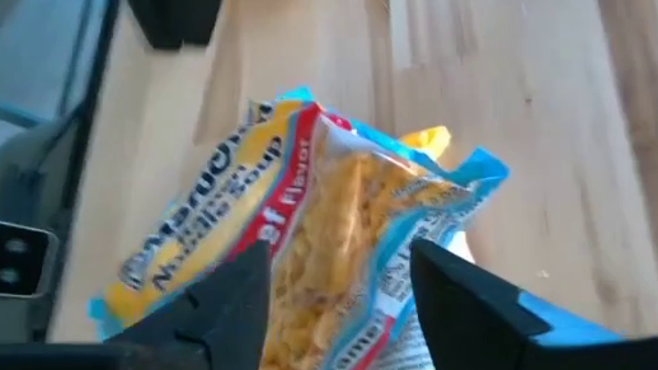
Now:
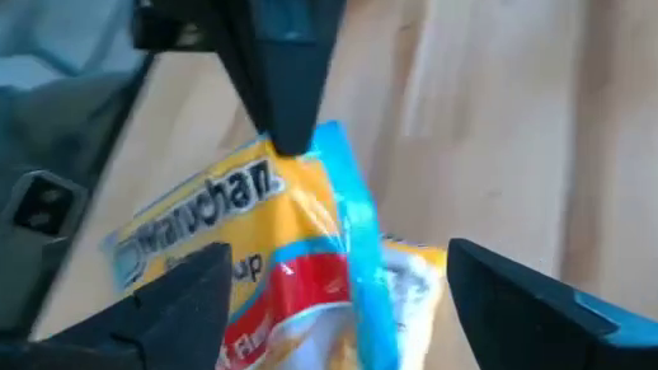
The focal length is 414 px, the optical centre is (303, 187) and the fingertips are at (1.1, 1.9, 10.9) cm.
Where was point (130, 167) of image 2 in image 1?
[101, 197]
